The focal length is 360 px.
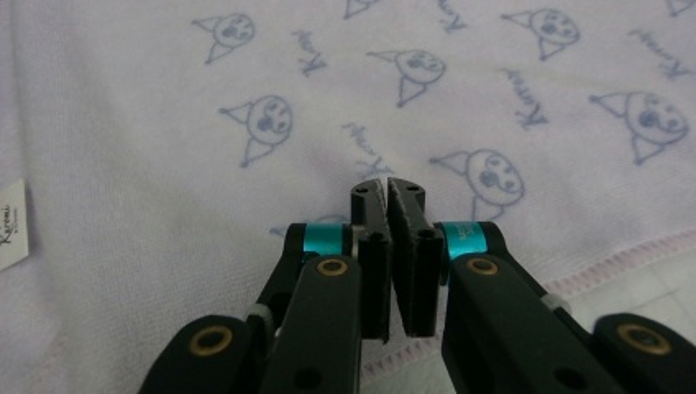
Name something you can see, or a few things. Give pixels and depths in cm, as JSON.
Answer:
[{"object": "towel", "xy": [166, 204], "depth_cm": 12.5}]

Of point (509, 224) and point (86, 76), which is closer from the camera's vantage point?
point (509, 224)

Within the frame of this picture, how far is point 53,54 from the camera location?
0.161 meters

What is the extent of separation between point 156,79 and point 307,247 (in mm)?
115

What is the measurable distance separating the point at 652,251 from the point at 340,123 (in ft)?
0.367

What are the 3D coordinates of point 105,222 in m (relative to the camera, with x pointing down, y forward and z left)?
(0.009, 0.123, 0.084)

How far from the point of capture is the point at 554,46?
149 mm

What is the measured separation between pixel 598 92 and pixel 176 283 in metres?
0.169

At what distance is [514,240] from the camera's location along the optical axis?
0.379ft

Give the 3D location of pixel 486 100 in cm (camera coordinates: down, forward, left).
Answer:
(-3.7, 13.9, -5.4)

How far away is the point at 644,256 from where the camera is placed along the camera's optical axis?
0.366 feet

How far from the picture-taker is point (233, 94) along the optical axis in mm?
145

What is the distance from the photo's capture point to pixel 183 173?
5.14 inches

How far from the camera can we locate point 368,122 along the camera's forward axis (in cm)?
13.7

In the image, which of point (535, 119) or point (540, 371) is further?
point (535, 119)

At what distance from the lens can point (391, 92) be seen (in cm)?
14.3

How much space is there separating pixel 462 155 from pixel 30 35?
20.3cm
